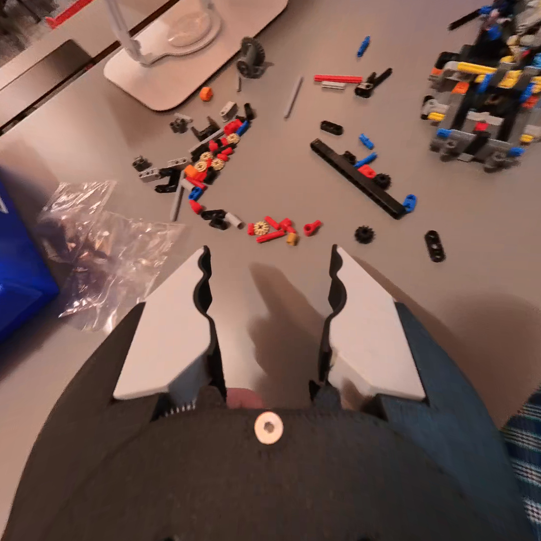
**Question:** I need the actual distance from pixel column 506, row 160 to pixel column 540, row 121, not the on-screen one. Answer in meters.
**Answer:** about 0.053 m

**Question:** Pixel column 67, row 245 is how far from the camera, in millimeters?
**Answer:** about 227 mm

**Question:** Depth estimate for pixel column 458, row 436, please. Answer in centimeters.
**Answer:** about 5.1 cm

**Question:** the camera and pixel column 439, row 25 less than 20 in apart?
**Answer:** yes

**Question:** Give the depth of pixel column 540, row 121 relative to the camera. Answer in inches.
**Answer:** about 7.0 in

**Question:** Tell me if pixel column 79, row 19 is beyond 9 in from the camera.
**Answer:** yes

